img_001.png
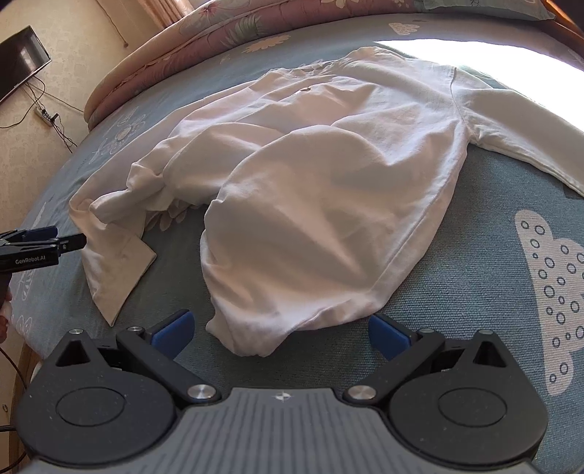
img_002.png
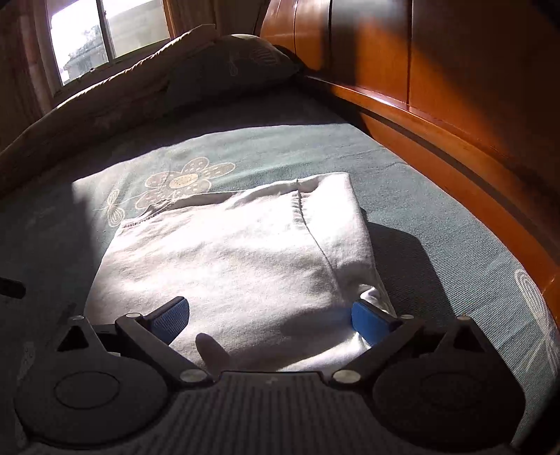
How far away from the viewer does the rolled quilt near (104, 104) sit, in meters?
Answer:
approximately 0.733 metres
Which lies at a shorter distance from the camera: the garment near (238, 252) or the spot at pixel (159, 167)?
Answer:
the garment near (238, 252)
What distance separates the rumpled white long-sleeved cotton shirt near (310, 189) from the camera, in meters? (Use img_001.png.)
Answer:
approximately 0.175 metres
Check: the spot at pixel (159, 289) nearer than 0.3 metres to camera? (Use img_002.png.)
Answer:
yes
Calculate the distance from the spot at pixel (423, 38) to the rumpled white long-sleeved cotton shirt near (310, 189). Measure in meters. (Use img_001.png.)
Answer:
approximately 0.476 metres
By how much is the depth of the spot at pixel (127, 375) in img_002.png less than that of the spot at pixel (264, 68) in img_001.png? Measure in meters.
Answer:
0.419 metres
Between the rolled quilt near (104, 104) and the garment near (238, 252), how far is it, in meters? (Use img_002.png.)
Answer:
approximately 0.933 metres
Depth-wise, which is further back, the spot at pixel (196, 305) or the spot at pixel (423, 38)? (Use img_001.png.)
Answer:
the spot at pixel (423, 38)
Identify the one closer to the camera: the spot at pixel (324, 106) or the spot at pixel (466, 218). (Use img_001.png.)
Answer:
the spot at pixel (466, 218)
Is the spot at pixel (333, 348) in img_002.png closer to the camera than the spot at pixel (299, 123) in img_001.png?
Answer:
yes
